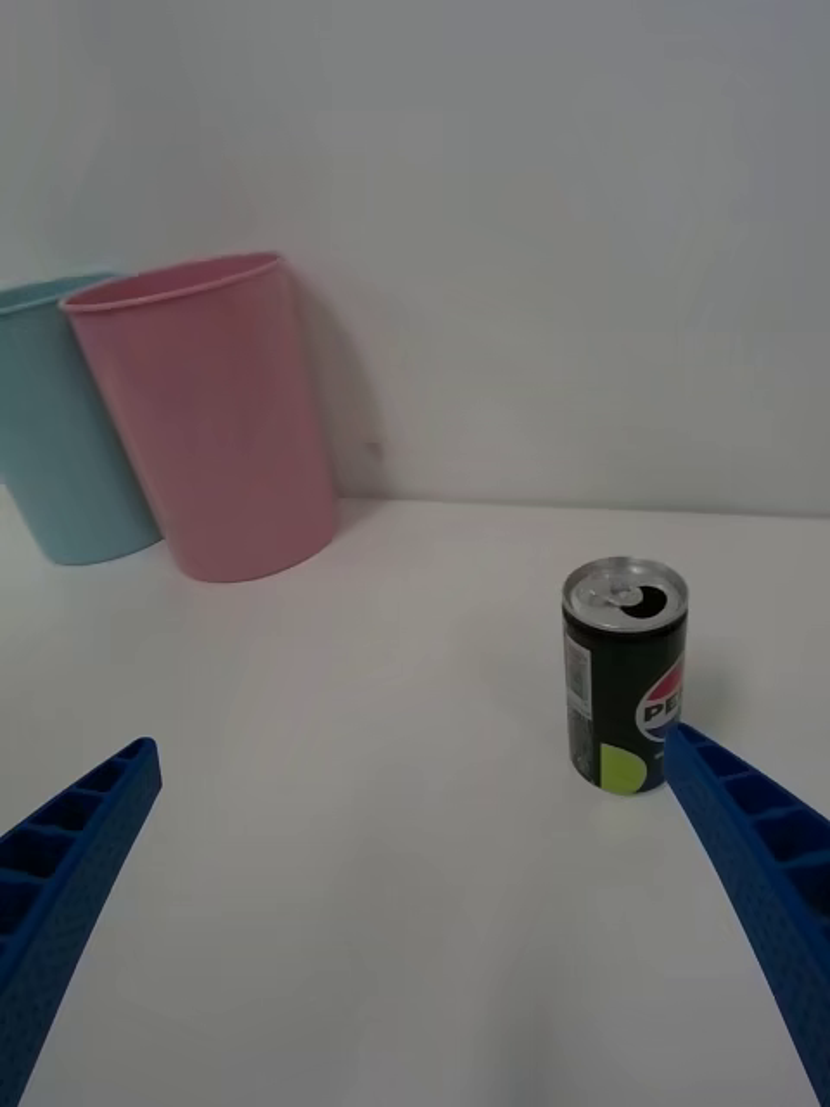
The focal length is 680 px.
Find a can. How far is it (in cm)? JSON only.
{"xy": [623, 675], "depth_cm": 28.1}
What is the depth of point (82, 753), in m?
0.403
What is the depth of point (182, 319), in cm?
43.2
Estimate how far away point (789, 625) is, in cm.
40.3
